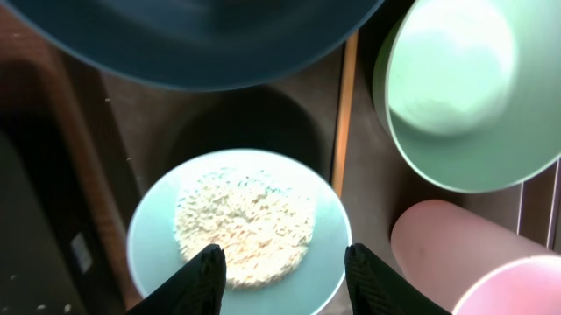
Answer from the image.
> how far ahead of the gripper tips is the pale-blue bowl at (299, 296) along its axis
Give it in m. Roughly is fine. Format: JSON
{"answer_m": 0.05}
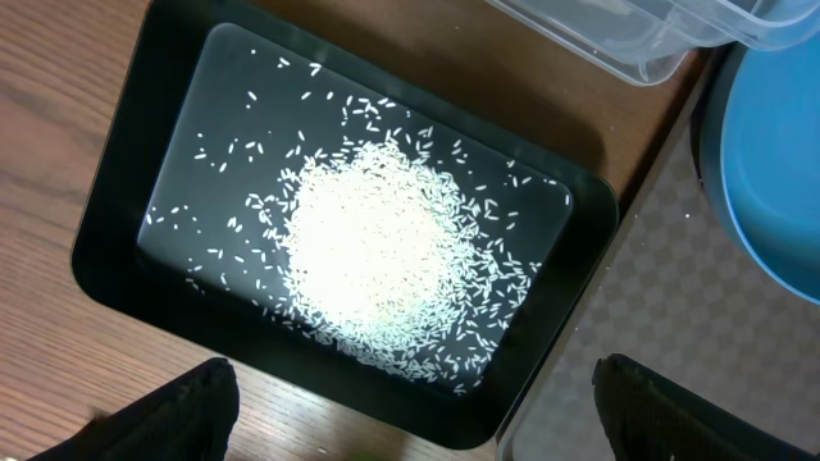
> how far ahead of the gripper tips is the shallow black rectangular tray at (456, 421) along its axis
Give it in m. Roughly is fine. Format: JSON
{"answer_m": 0.12}
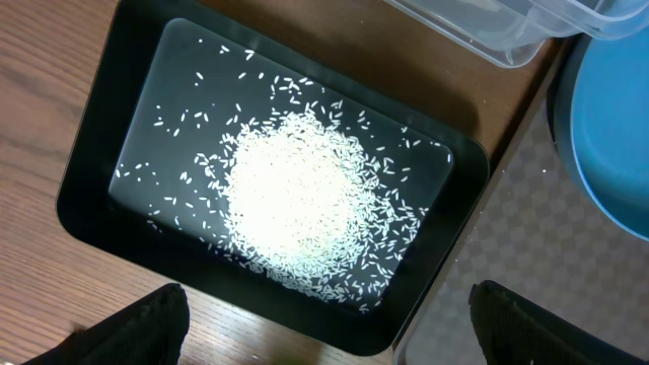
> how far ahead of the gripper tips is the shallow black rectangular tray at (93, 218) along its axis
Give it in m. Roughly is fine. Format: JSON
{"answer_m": 0.15}
